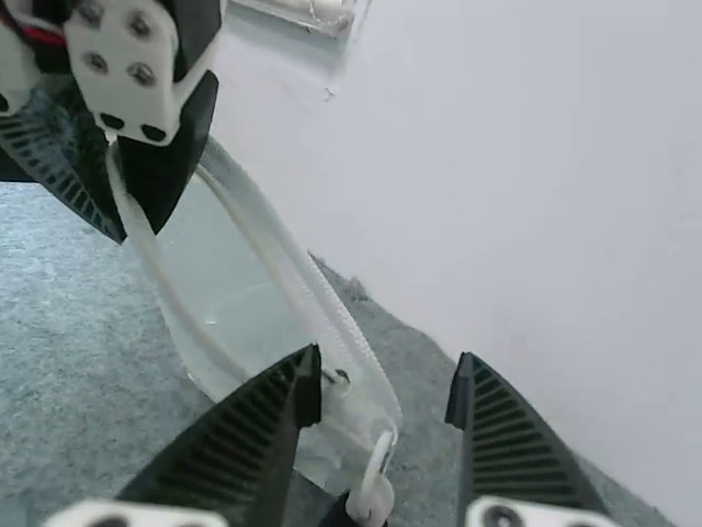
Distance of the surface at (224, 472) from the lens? 8.5 centimeters
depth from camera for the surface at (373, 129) 47.1 centimeters
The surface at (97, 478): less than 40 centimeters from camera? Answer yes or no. yes
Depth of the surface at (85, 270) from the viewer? 37.7 centimeters
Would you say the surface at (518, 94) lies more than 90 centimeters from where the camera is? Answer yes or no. no
